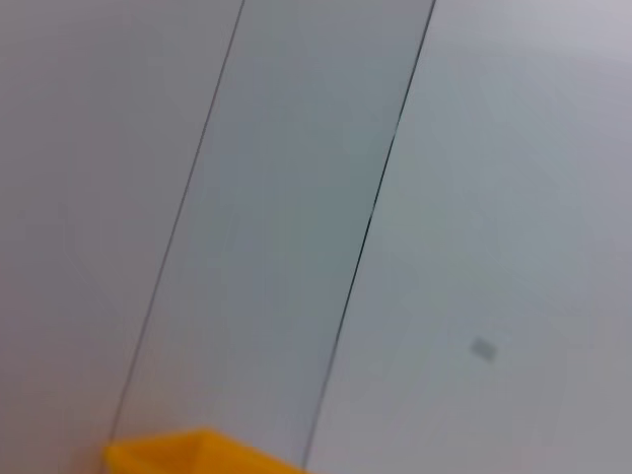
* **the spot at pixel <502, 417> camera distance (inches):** 30.2
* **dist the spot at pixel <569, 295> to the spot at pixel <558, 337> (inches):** 2.1
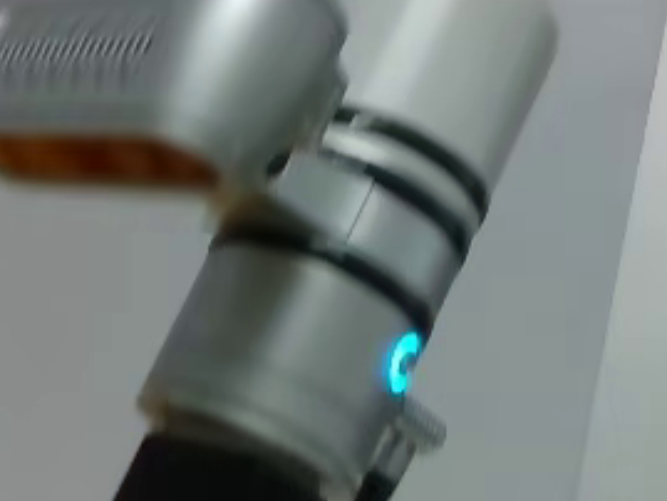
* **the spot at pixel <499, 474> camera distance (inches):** 30.9
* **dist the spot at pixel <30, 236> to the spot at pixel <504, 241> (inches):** 10.3
